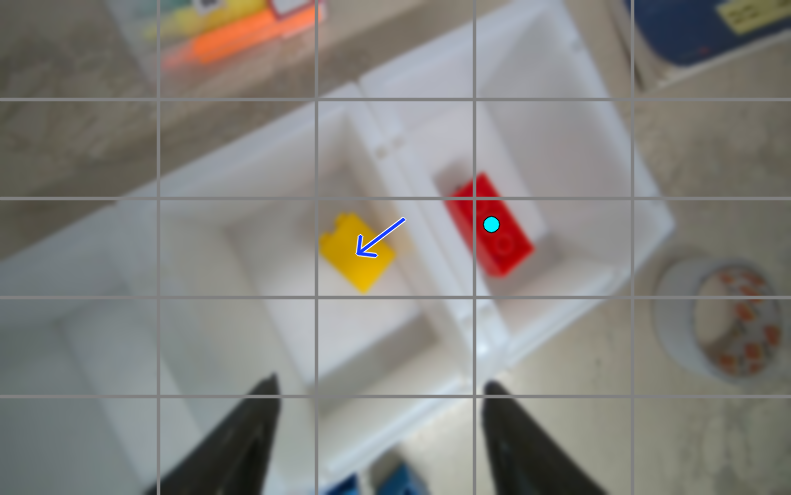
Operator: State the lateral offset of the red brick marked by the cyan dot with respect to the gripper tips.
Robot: right by 8.0 cm
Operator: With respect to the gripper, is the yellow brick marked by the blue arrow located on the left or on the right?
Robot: left
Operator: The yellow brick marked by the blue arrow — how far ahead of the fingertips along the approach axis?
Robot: 9.2 cm
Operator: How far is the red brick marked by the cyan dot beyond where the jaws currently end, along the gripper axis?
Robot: 12.0 cm
